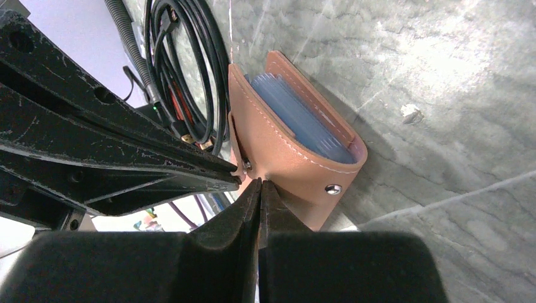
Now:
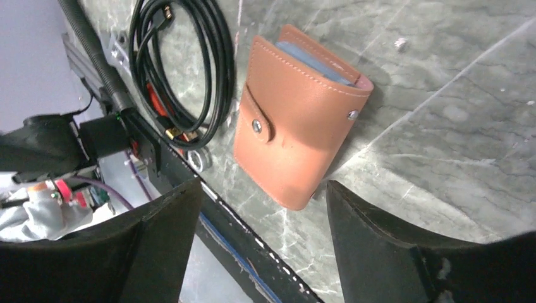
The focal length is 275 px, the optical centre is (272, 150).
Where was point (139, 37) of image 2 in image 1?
[154, 36]
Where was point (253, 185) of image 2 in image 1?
hidden
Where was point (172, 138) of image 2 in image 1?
[188, 144]
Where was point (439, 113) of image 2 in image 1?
[461, 224]
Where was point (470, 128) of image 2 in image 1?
[510, 265]
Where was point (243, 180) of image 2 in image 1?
hidden
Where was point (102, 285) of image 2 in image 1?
on the gripper
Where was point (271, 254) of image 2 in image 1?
hidden
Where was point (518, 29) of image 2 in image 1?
out of view
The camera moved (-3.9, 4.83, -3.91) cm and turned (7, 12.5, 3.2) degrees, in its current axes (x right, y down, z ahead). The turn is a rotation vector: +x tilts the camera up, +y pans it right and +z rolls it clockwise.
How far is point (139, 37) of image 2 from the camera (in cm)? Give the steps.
In image 1: (154, 36)
Lens distortion: small
Corrected for the turn = (154, 36) rotated by (-7, -12.5, -3.2) degrees = (76, 71)
Shift in x = 76 - 139 = -63 px
Pixels from centre = 76 - 272 = -196 px
Depth = (focal length * move right - pixels from centre * move ahead) / shift = (275 * (-3.9) - (-196) * (-3.91)) / (-63) = (-1072.5 - 766.36) / (-63) = -1838.86 / (-63) = 29.2 cm
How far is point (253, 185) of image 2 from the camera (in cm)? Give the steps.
In image 1: hidden, so can't triangulate
Depth by eye ≈ 26.8 cm
